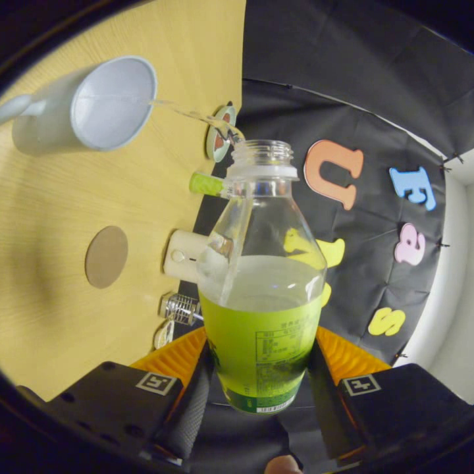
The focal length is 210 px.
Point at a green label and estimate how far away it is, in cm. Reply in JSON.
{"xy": [259, 341], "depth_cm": 8.8}
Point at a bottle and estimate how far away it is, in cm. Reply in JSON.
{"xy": [262, 261], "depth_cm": 8.8}
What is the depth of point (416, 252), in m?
0.93
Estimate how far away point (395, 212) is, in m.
0.90
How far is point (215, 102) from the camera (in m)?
0.54
